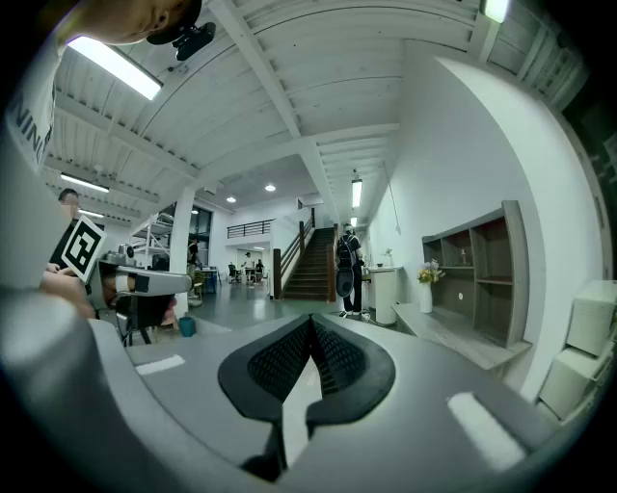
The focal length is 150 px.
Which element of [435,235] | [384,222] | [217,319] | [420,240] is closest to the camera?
[435,235]

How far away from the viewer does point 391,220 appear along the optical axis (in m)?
2.301

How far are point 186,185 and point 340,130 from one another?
107.16 inches

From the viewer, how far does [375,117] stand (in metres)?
1.324

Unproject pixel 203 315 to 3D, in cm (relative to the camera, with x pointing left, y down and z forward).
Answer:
(179.8, 121.9, 195.9)

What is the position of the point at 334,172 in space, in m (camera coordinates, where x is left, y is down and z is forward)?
(-0.430, -1.335, 2.606)

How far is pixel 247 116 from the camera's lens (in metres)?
1.304

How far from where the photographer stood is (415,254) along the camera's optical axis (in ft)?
4.928

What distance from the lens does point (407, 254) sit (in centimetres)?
174.8

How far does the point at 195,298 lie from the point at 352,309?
3299 mm

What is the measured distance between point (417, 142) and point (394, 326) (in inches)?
80.74

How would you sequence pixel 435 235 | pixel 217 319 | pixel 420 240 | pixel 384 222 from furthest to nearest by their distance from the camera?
pixel 384 222 → pixel 217 319 → pixel 420 240 → pixel 435 235

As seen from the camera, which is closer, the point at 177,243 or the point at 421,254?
the point at 421,254

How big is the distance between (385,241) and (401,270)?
995mm

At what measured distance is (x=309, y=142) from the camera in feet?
5.216

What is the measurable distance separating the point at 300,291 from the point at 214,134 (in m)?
3.472

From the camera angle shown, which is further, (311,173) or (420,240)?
(311,173)

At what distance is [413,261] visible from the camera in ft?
5.131

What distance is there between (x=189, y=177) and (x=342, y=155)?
8.580 ft

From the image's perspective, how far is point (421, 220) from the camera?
1.275 meters

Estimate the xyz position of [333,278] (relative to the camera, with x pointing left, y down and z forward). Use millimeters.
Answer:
(-468, 784, 3079)

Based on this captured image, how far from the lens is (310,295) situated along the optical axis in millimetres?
3255

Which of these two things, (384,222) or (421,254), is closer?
(421,254)
